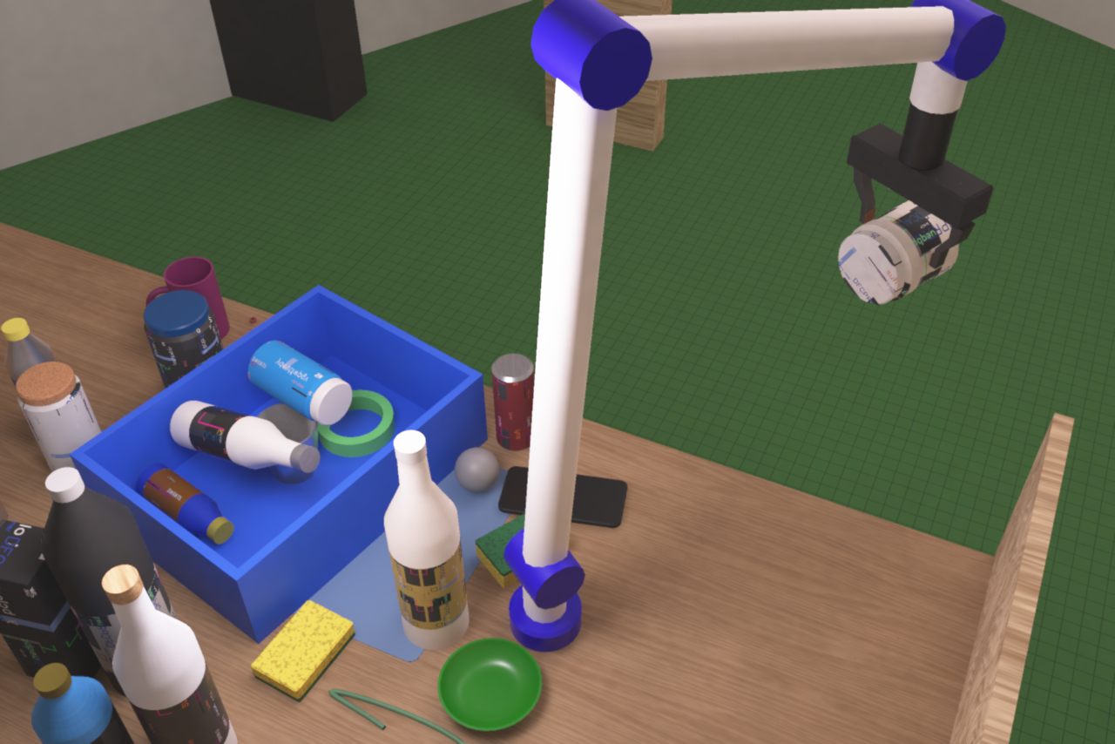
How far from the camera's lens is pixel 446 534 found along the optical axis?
3.700ft

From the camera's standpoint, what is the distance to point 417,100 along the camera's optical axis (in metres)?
3.648

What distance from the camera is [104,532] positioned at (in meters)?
1.052

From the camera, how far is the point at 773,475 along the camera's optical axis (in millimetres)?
2437

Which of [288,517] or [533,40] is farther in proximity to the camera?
[288,517]

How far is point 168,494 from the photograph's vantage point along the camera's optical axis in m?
1.354

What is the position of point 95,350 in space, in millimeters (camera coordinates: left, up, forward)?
(678, 31, 1623)

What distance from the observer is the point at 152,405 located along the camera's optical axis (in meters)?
1.366

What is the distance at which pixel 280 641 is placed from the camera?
4.027ft

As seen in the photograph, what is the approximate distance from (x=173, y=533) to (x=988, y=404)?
1.983 meters

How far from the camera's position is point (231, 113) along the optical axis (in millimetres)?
3598

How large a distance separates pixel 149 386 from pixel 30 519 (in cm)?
25.5

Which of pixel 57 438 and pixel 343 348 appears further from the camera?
pixel 343 348

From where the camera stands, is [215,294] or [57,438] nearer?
[57,438]

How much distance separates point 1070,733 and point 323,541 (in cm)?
145.5

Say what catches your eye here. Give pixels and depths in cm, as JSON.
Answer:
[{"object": "bottle", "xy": [239, 438], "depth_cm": 129.8}]

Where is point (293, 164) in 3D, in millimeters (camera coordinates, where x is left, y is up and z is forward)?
(803, 633, 3374)

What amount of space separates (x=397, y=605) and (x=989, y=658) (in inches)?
25.32
